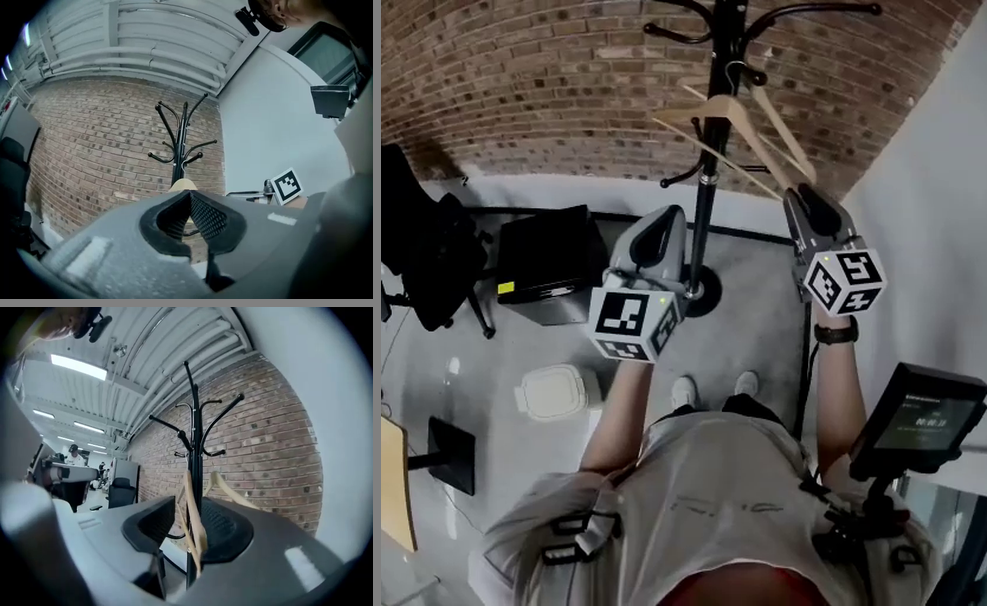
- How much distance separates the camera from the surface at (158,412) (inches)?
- Approx. 66.8 in
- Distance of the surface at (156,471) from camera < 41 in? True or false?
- False
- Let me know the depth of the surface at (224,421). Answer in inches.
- Approx. 27.4 in
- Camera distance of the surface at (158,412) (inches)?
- Approx. 67.1 in
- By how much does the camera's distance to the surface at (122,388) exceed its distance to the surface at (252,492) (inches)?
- Approx. 25.8 in
